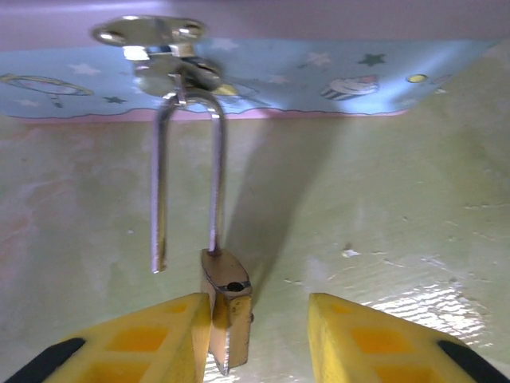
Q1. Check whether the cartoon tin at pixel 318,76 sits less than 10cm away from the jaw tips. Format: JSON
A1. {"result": true}

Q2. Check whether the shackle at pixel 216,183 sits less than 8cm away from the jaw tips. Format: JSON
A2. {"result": true}

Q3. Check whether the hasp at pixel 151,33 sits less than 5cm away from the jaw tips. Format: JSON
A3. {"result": false}

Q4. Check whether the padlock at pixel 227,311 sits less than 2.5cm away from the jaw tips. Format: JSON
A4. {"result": true}

